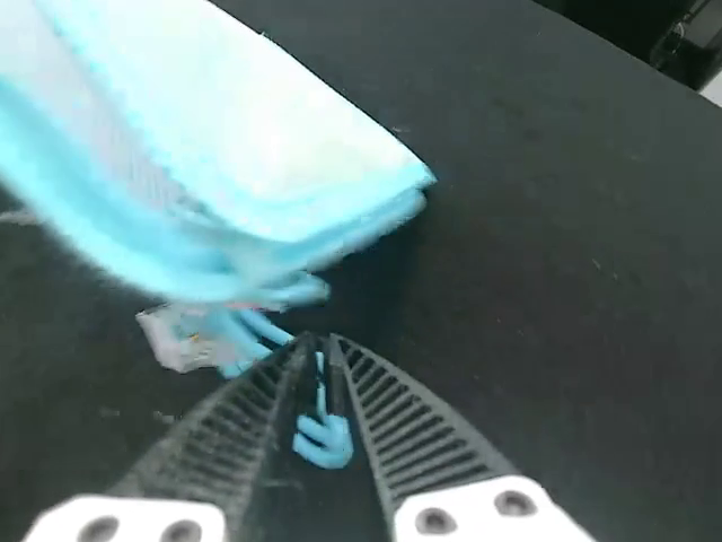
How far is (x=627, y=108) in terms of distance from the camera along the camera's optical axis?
12.89 inches

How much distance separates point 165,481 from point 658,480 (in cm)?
20.9

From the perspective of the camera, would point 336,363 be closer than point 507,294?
Yes

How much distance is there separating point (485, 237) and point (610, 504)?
126 millimetres

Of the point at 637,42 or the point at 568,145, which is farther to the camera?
the point at 637,42

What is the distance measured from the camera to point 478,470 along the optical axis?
3.34 inches

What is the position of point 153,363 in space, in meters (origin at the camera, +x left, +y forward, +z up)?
(0.078, 0.199, -0.038)

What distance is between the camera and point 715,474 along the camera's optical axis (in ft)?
0.707

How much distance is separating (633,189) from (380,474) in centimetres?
26.9

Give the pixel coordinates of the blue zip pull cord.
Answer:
(322, 434)

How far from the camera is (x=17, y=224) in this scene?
21.8 cm

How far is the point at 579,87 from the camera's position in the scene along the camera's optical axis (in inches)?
13.01

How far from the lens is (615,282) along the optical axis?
10.13 inches

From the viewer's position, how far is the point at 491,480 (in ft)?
0.269

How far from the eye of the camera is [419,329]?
226 mm

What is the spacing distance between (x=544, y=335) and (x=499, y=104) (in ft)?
0.488

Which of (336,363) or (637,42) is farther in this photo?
(637,42)

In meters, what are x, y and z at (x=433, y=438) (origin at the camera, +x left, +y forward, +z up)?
(-0.014, 0.092, -0.031)
